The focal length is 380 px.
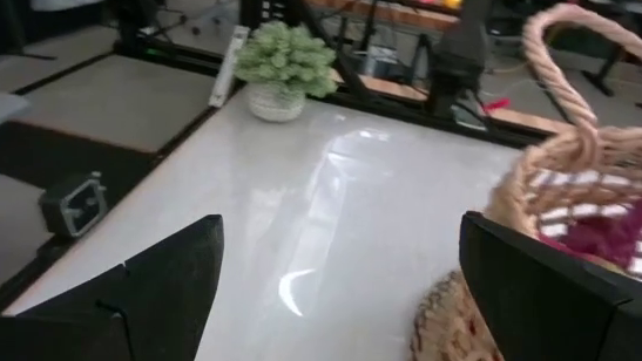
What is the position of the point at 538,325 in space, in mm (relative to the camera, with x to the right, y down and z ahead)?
(46, 30, 81)

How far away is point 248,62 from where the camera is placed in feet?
1.764

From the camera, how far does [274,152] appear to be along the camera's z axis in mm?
536

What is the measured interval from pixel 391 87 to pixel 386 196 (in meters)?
0.357

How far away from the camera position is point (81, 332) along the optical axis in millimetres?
50

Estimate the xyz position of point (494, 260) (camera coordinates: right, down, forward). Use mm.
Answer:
(43, 20, 95)

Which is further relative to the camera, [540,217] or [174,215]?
[174,215]

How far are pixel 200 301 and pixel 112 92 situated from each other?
101.94 inches

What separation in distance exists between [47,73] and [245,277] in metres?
2.698

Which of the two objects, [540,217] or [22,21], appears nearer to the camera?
[540,217]

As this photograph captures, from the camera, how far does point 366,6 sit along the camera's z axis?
151.9cm

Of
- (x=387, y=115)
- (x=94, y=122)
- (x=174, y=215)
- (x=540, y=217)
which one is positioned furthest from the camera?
(x=94, y=122)

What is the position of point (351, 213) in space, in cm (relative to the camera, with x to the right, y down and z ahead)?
(3.6, 4.0, 45.9)

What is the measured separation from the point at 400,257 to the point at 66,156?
6.059ft

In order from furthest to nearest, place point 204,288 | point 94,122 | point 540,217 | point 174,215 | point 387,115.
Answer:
point 94,122 > point 387,115 > point 174,215 > point 540,217 > point 204,288

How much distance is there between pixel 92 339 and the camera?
0.052m

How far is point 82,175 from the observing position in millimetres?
361

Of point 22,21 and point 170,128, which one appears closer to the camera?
point 170,128

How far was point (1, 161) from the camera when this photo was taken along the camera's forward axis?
64.72 inches

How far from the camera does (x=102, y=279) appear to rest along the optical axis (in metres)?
0.067

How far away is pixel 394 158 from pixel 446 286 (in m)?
0.239

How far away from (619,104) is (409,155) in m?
3.873

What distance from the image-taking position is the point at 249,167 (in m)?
0.500
